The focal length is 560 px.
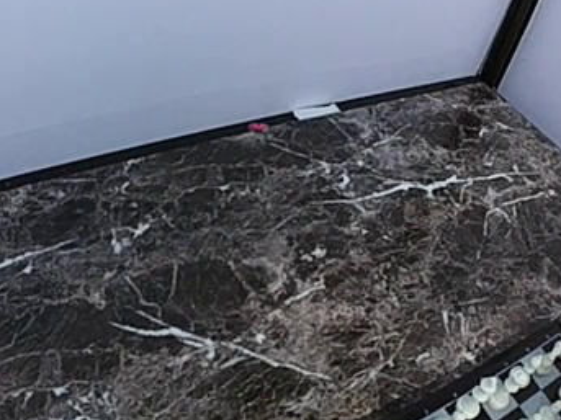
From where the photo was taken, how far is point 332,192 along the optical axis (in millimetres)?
564

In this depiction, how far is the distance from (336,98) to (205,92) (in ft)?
0.659

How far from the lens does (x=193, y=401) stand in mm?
378

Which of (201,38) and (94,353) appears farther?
(201,38)

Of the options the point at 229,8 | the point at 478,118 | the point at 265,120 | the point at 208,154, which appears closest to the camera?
the point at 229,8

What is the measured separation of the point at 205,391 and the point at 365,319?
150 millimetres

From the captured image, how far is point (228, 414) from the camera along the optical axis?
0.377 metres

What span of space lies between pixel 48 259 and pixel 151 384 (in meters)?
0.140

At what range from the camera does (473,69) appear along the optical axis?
858mm

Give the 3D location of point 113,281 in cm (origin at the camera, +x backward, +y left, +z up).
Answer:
(-43.2, 13.2, -5.8)

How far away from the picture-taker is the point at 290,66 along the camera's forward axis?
626 mm

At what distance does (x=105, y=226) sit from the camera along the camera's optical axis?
469mm

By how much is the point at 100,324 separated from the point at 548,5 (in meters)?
0.767

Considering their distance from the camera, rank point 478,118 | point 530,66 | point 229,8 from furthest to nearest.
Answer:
1. point 530,66
2. point 478,118
3. point 229,8

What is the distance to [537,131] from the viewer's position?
751mm

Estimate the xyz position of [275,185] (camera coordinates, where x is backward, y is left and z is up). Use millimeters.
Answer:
(-551, 5, 24)

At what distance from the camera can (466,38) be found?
2.578ft

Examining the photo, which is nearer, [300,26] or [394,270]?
[394,270]

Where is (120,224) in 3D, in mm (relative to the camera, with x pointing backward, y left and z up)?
(-475, 139, -13)

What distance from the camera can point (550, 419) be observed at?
40.0 centimetres

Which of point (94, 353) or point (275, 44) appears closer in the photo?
point (94, 353)

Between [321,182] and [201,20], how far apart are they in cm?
20.0

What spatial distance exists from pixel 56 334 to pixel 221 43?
0.324m
